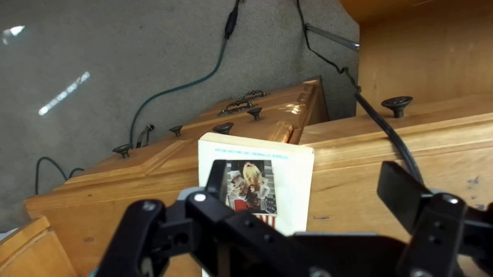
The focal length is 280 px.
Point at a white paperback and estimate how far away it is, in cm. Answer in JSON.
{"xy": [292, 180], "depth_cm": 25.0}
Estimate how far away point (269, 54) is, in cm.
98.4
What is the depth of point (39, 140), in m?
1.501
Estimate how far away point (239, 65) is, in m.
1.028
